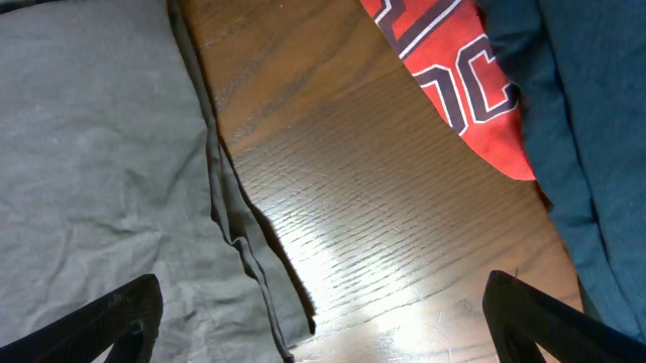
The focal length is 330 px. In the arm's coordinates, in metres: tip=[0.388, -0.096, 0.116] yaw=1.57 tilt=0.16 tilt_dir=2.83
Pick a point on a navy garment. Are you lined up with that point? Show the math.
Navy garment: pixel (568, 44)
Spot straight below the gripper: (311, 180)
Offset right in the image: about 0.122 m
Offset up in the image: about 0.080 m
Image right, in the arm's axes = (cos(yaw), sin(yaw)) = (cos(1.57), sin(1.57)) = (0.001, 1.000)
Image up, in the arm's axes = (-sin(yaw), cos(yaw)) = (-1.000, 0.001)
Move = offset right * image right + offset up * image up = 0.122 * (0.001, 1.000) + 0.080 * (-1.000, 0.001) = (-0.080, 0.122) m
Goal = tip + move = (0.388, -0.096) + (-0.080, 0.122) = (0.308, 0.026) m
Distance to move = sqrt((-0.080)^2 + 0.122^2) = 0.146 m
Lined up (within 0.02 m)? 0.146 >= 0.02, so no
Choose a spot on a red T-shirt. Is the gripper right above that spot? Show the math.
Red T-shirt: pixel (431, 28)
Spot straight below the gripper: (311, 180)
Offset right in the image: about 0.065 m
Offset up in the image: about 0.091 m
Image right, in the arm's axes = (cos(yaw), sin(yaw)) = (cos(1.57), sin(1.57)) = (0.001, 1.000)
Image up, in the arm's axes = (-sin(yaw), cos(yaw)) = (-1.000, 0.001)
Move = offset right * image right + offset up * image up = 0.065 * (0.001, 1.000) + 0.091 * (-1.000, 0.001) = (-0.091, 0.065) m
Goal = tip + move = (0.388, -0.096) + (-0.091, 0.065) = (0.297, -0.031) m
Distance to move = sqrt((-0.091)^2 + 0.065^2) = 0.112 m
Lined up (within 0.02 m)? 0.112 >= 0.02, so no
